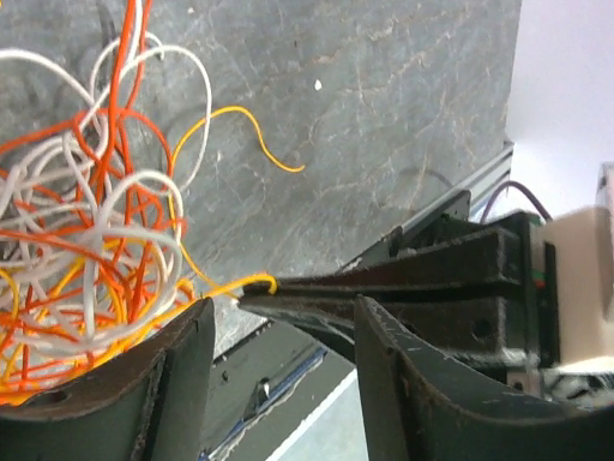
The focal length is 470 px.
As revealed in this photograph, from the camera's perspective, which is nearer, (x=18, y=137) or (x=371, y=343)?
(x=371, y=343)

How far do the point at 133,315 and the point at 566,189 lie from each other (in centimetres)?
71.4

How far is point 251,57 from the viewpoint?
0.866 ft

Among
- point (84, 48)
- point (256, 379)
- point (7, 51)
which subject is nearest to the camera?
point (7, 51)

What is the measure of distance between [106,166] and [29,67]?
0.044 m

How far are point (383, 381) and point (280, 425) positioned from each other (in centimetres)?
29.3

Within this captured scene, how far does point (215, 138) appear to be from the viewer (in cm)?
25.5

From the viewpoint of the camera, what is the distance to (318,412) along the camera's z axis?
412 millimetres

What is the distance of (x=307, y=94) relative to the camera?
31.1 centimetres

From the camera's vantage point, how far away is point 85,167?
19.0cm

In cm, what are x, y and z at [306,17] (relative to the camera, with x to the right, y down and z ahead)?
(-0.1, -13.2, 29.5)

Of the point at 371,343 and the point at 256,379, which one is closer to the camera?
the point at 371,343

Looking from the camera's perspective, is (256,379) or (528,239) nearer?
(528,239)

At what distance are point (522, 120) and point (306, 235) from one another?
0.525m

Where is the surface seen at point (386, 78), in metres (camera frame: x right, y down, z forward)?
(0.065, -0.124, 0.392)

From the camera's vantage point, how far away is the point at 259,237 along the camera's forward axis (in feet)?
0.995

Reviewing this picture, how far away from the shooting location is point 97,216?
16.9 centimetres

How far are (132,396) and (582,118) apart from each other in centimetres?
75.8

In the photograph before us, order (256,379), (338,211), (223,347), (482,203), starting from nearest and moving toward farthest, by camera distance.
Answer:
(223,347) < (256,379) < (338,211) < (482,203)

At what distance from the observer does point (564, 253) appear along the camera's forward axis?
0.172 meters

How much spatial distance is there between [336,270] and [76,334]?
25.1 cm

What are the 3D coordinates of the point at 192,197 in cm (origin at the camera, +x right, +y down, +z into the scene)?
(-6.1, -1.8, 25.1)

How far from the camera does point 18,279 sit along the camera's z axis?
16.7 centimetres
